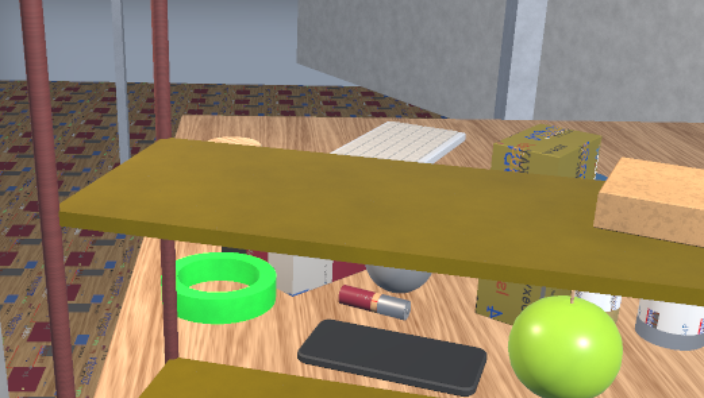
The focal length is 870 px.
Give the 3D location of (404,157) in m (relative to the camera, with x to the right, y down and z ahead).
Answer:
(0.072, -0.057, 1.206)

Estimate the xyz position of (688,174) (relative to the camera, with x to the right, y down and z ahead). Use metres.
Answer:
(0.196, -0.014, 0.518)

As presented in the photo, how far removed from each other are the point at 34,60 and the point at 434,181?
249mm

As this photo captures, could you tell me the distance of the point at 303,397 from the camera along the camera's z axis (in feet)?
2.095

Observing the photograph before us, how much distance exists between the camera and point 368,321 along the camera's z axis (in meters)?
0.776

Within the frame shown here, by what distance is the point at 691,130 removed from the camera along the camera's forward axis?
1.486 m

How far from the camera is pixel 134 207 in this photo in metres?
0.488

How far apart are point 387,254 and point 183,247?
1.676ft

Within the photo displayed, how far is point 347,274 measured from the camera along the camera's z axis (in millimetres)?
864

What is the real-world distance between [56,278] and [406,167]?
9.15 inches

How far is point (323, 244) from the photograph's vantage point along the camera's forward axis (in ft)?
1.477

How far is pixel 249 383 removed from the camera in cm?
65.2

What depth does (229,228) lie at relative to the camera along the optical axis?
0.463 meters

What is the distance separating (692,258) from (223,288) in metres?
0.481
